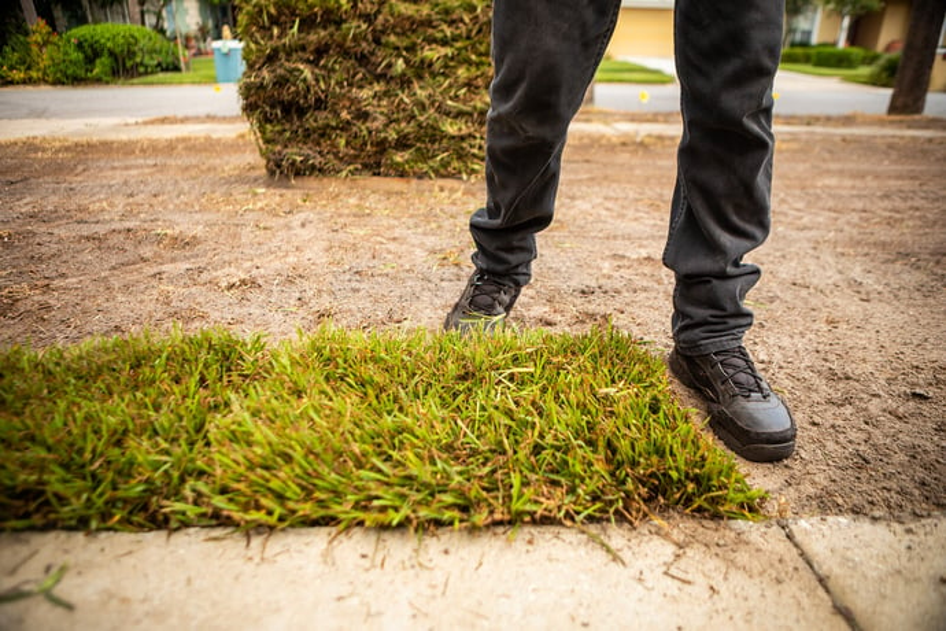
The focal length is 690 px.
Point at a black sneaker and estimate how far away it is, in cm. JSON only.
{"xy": [739, 403], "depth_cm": 110.1}
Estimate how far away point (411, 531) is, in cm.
100.0
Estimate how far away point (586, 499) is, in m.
1.023
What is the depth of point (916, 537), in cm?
101.7
